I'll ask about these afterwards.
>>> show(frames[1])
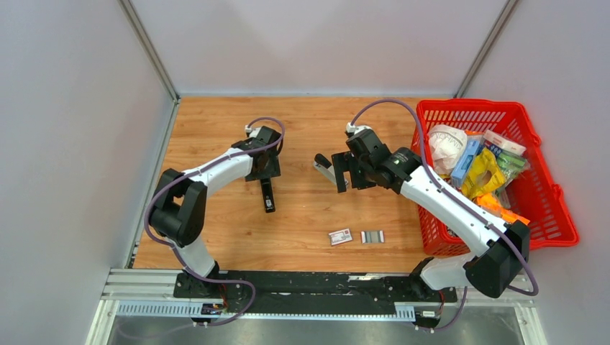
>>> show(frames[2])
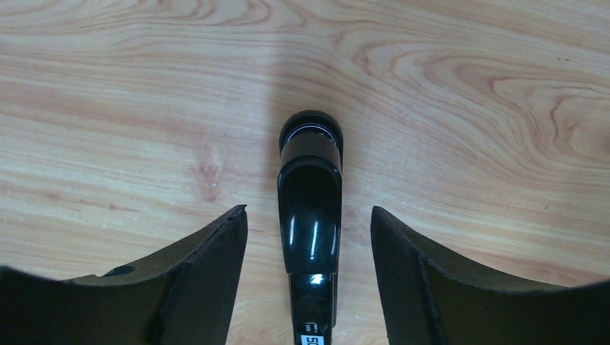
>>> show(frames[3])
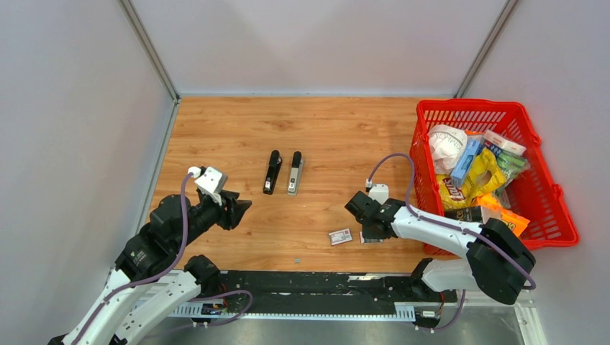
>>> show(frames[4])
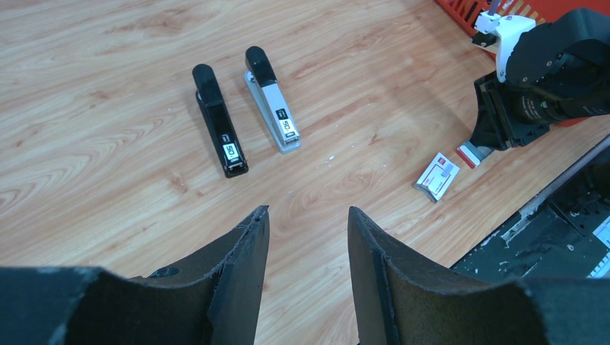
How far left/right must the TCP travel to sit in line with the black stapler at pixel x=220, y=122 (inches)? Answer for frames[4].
left by 4.5
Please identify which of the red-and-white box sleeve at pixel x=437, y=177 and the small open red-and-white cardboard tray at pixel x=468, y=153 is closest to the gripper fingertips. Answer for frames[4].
red-and-white box sleeve
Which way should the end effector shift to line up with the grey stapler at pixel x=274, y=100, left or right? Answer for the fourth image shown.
left
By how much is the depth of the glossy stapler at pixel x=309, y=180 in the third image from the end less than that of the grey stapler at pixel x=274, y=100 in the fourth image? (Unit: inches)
11.6
